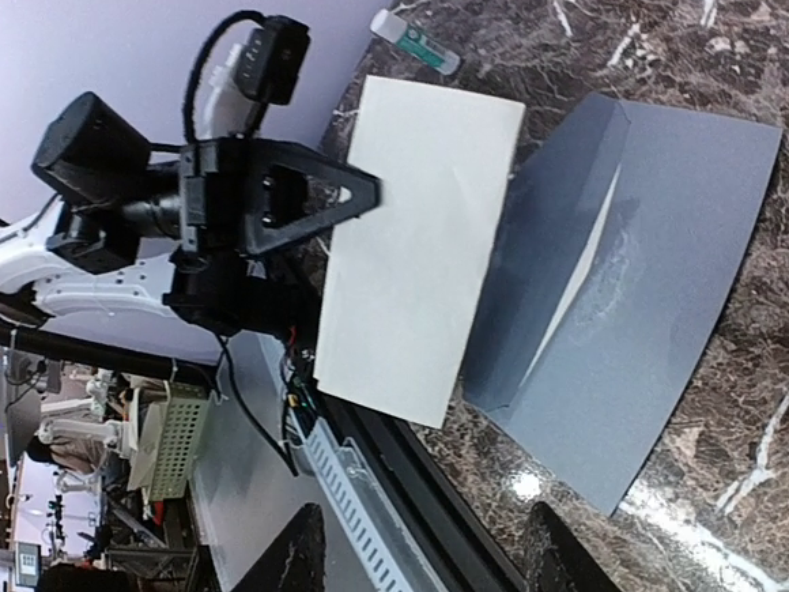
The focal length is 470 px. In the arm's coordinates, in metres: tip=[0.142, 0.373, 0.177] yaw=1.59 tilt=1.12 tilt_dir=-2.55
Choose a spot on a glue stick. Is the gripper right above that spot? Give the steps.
Glue stick: at (388, 25)
Going straight down, the gripper lands at: (669, 483)
Error right in the picture ~ -0.119 m
Error up in the picture ~ 0.364 m
Picture right, in the arm's axes = (cos(yaw), sin(yaw)) = (cos(1.59), sin(1.59)) = (-0.019, 1.000)
Picture up, in the arm's axes = (-sin(yaw), cos(yaw)) = (-1.000, -0.019)
Move = error right * picture right + error up * picture up = -0.119 * (-0.019, 1.000) + 0.364 * (-1.000, -0.019) = (-0.362, -0.126) m
New position = tip + move = (0.142, 0.373) + (-0.362, -0.126) = (-0.220, 0.247) m
Length of the move = sqrt((-0.362)**2 + (-0.126)**2) = 0.383 m
Lined up (within 0.02 m)? 0.383 >= 0.02, so no
